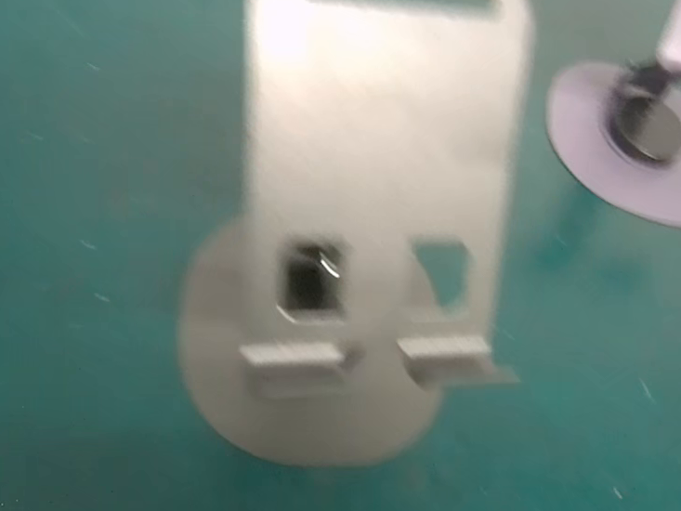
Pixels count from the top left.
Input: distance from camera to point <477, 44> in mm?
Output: approx. 130 millimetres
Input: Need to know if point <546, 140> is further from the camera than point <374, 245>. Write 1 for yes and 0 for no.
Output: 1
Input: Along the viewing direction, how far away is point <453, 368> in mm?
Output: approx. 140 millimetres
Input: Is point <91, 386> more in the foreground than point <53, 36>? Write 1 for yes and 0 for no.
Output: 1
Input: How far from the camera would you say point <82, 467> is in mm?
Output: approx. 158 millimetres
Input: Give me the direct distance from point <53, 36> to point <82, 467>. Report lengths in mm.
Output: approx. 155 millimetres
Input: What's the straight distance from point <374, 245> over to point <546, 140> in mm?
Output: approx. 157 millimetres
